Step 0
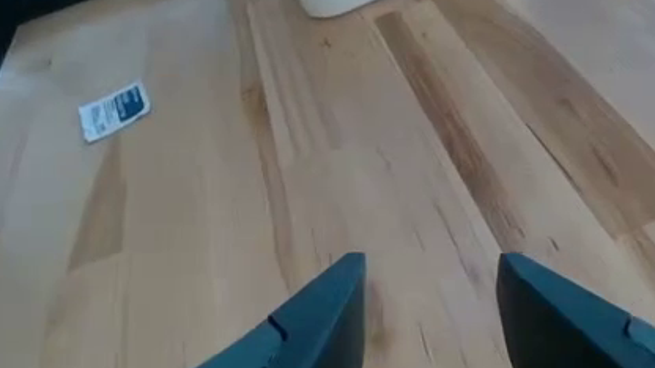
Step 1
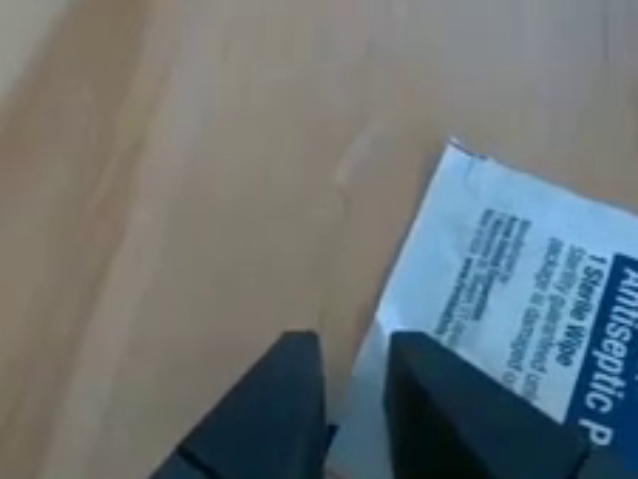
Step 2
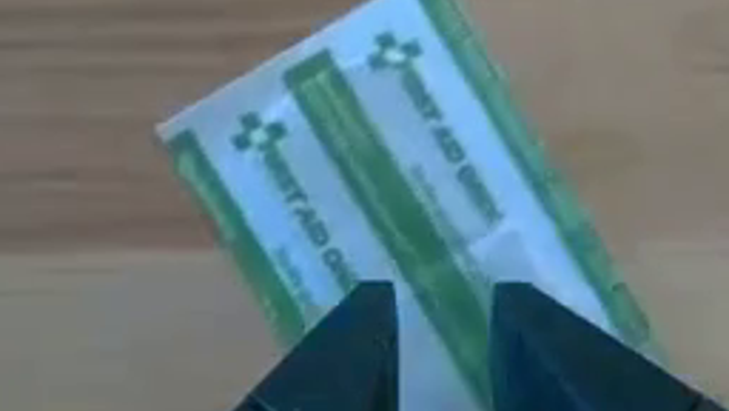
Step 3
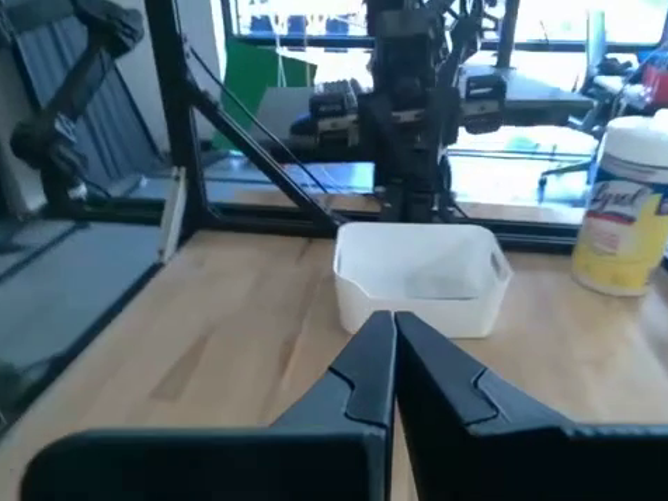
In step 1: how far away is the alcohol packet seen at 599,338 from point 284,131 42 mm
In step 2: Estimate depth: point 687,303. 133 mm
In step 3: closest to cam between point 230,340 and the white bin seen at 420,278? Point 230,340
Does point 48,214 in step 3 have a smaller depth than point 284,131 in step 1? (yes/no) No
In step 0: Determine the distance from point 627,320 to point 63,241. 310 mm
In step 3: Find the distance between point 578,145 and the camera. 3313 mm
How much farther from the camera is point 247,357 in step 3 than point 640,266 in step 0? 308 mm
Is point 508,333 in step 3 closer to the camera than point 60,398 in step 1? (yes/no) No
